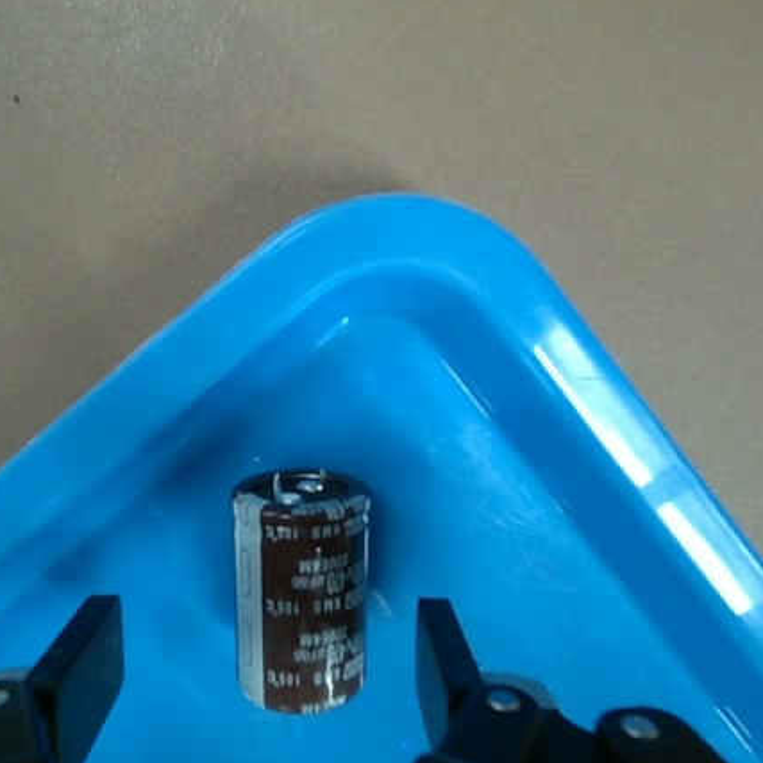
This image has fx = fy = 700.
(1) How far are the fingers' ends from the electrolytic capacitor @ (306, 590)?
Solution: around 3.3 cm
